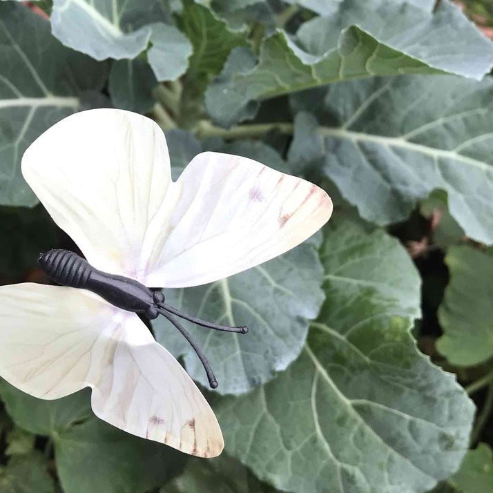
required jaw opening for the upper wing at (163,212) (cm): 2.9
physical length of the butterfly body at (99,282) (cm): 2.3
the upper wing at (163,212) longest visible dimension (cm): 5.5
